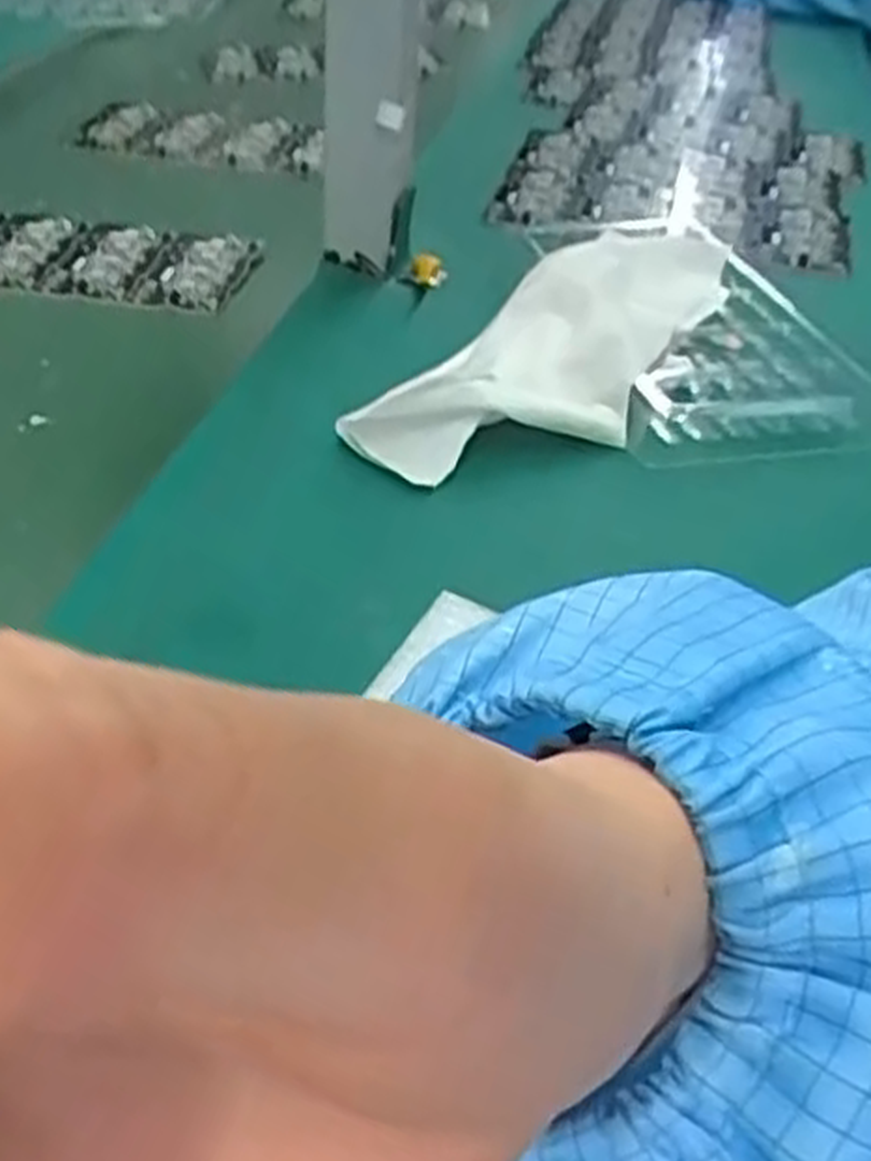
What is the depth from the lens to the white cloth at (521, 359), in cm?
54.9
